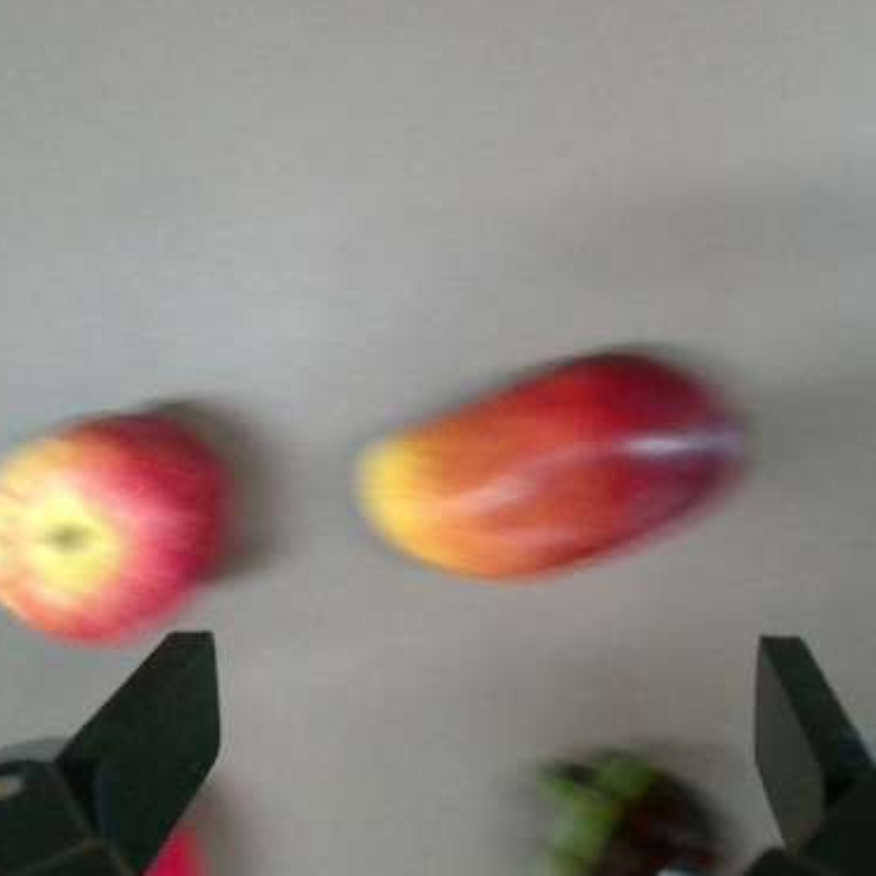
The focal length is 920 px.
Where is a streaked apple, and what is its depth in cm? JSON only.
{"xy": [97, 523], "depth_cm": 27.8}
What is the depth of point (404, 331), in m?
0.33
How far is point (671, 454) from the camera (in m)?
0.29
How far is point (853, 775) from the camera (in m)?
0.11
